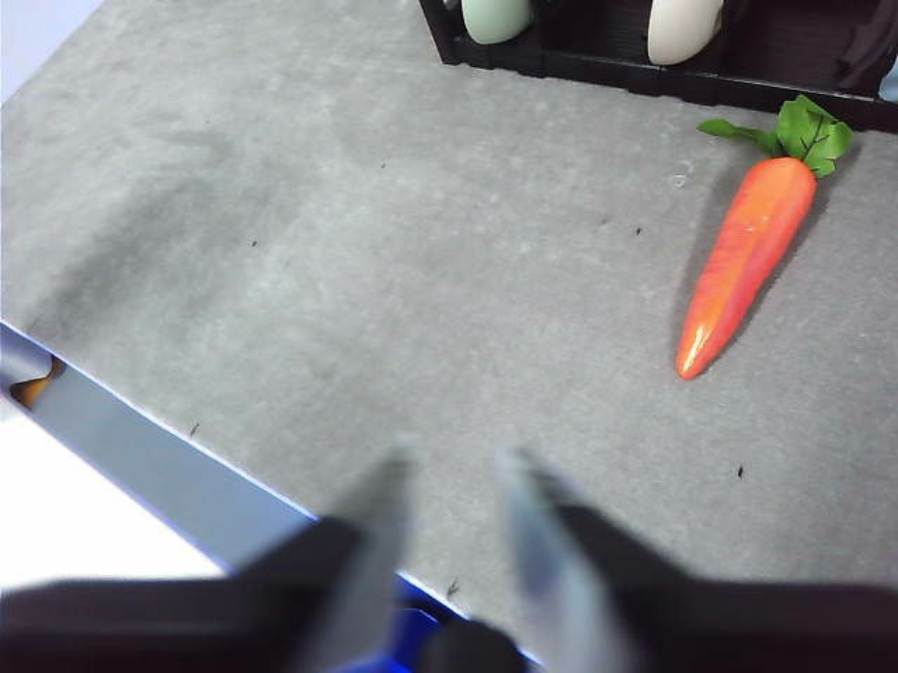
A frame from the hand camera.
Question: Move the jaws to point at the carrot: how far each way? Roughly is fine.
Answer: Right 204 millimetres, then up 42 millimetres

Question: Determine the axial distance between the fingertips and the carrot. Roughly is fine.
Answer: 274 millimetres

